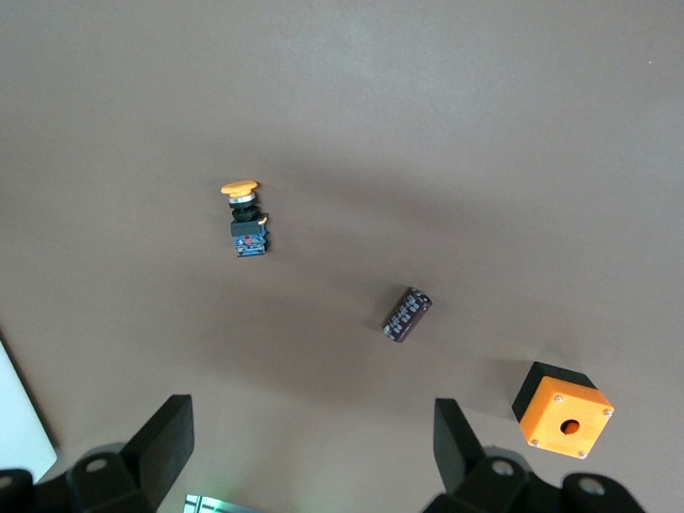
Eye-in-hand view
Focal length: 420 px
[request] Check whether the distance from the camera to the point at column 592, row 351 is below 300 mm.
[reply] no
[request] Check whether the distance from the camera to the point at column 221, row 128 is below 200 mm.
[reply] no
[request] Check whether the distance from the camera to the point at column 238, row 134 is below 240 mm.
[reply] no
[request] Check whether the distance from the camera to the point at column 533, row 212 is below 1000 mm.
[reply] yes
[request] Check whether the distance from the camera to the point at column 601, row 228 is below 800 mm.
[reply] yes
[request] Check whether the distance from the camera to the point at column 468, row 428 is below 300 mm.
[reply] yes
